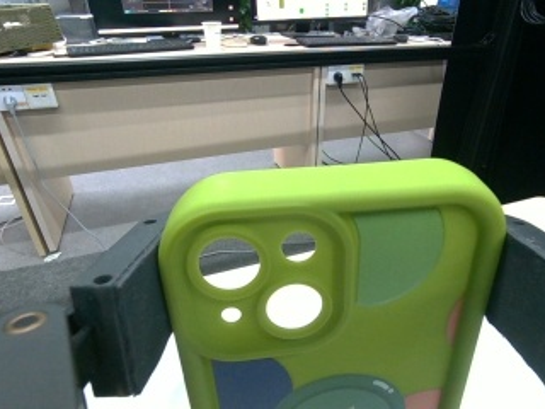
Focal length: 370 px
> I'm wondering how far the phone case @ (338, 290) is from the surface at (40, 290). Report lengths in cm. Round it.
166
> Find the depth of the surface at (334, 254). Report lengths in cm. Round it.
8
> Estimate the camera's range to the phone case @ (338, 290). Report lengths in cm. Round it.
8
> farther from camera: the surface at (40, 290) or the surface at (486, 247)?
surface at (40, 290)
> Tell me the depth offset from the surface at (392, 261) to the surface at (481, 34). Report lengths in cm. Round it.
109
